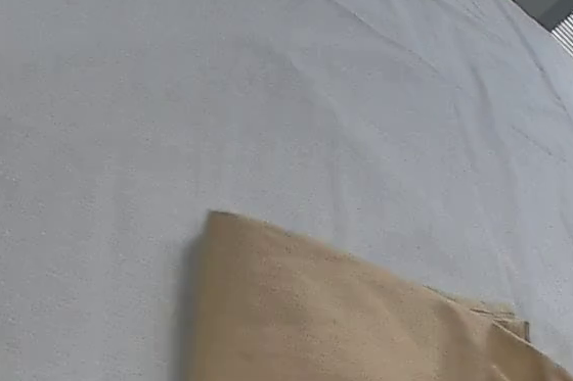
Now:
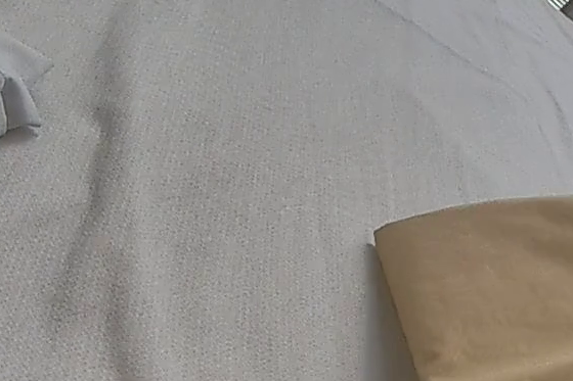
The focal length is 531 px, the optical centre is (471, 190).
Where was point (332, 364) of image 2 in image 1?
[94, 375]
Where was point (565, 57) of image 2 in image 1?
[502, 39]
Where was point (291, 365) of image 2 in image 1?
[35, 372]
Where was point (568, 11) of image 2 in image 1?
out of view
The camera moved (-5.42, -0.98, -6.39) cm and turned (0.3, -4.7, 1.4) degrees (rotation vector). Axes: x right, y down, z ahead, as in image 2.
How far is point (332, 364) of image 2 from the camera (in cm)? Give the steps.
In image 1: (94, 375)
Lens distortion: too large to triangulate
Depth by eye ≈ 23.0 cm
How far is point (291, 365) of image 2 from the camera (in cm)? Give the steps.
In image 1: (35, 372)
Lens distortion: too large to triangulate
Depth by eye ≈ 21.5 cm
